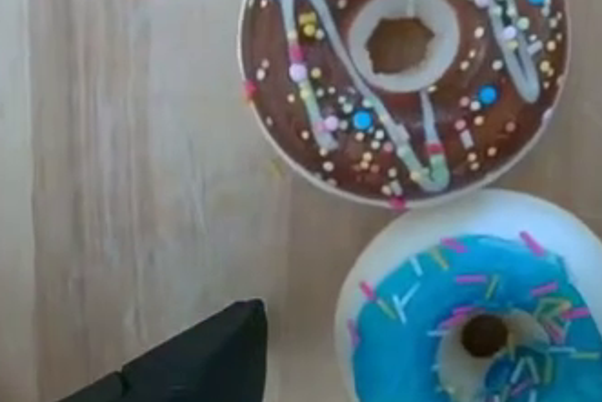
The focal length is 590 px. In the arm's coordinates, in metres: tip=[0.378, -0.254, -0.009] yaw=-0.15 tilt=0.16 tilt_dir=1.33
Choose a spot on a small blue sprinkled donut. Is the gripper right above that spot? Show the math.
Small blue sprinkled donut: pixel (484, 351)
Going straight down, the gripper lands at: (443, 310)
Gap right in the picture ≈ 0.007 m
Gap up in the picture ≈ -0.004 m
Picture right, in the arm's axes = (cos(yaw), sin(yaw)) = (cos(-0.15), sin(-0.15)) = (0.989, -0.149)
Picture up, in the arm's axes = (-sin(yaw), cos(yaw)) = (0.149, 0.989)
Move = gap right · picture right + gap up · picture up = 0.007 · (0.989, -0.149) + (-0.004) · (0.149, 0.989) = (0.006, -0.005) m
Goal = tip + move = (0.378, -0.254) + (0.006, -0.005) = (0.384, -0.259) m
Distance to move = √(0.006² + (-0.005)²) = 0.008 m
Lined up (within 0.02 m)? 0.008 < 0.02, so yes
